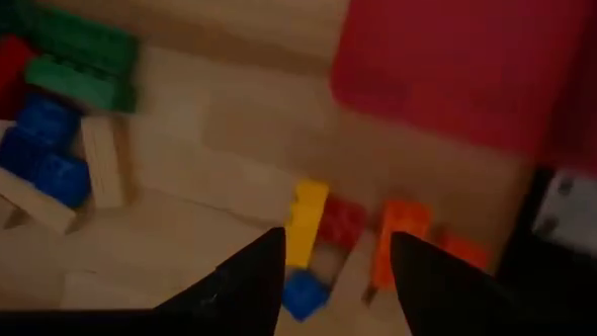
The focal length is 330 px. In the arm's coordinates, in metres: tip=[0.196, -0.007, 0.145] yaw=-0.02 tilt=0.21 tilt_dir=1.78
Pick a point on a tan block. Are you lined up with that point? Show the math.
Tan block: pixel (40, 206)
Spot straight below the gripper: (334, 175)
Offset right in the image: about -0.237 m
Offset up in the image: about -0.025 m
Image right, in the arm's axes = (cos(yaw), sin(yaw)) = (cos(-0.02), sin(-0.02)) = (1.000, -0.020)
Image up, in the arm's axes = (-sin(yaw), cos(yaw)) = (0.020, 1.000)
Move = offset right * image right + offset up * image up = -0.237 * (1.000, -0.020) + (-0.025) * (0.020, 1.000) = (-0.237, -0.020) m
New position = tip + move = (0.196, -0.007) + (-0.237, -0.020) = (-0.041, -0.027) m
Distance to move = sqrt((-0.237)^2 + (-0.020)^2) = 0.238 m
Lined up (within 0.02 m)? 0.238 >= 0.02, so no
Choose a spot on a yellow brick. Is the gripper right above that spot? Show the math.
Yellow brick: pixel (302, 227)
Spot straight below the gripper: (334, 175)
Offset right in the image: about -0.023 m
Offset up in the image: about -0.034 m
Image right, in the arm's axes = (cos(yaw), sin(yaw)) = (cos(-0.02), sin(-0.02)) = (1.000, -0.020)
Image up, in the arm's axes = (-sin(yaw), cos(yaw)) = (0.020, 1.000)
Move = offset right * image right + offset up * image up = -0.023 * (1.000, -0.020) + (-0.034) * (0.020, 1.000) = (-0.024, -0.034) m
New position = tip + move = (0.196, -0.007) + (-0.024, -0.034) = (0.172, -0.041) m
Distance to move = sqrt((-0.024)^2 + (-0.034)^2) = 0.042 m
Lined up (within 0.02 m)? 0.042 >= 0.02, so no
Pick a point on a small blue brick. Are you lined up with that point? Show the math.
Small blue brick: pixel (306, 292)
Spot straight below the gripper: (334, 175)
Offset right in the image: about -0.021 m
Offset up in the image: about -0.091 m
Image right, in the arm's axes = (cos(yaw), sin(yaw)) = (cos(-0.02), sin(-0.02)) = (1.000, -0.020)
Image up, in the arm's axes = (-sin(yaw), cos(yaw)) = (0.020, 1.000)
Move = offset right * image right + offset up * image up = -0.021 * (1.000, -0.020) + (-0.091) * (0.020, 1.000) = (-0.023, -0.091) m
New position = tip + move = (0.196, -0.007) + (-0.023, -0.091) = (0.173, -0.098) m
Distance to move = sqrt((-0.023)^2 + (-0.091)^2) = 0.094 m
Lined up (within 0.02 m)? 0.094 >= 0.02, so no
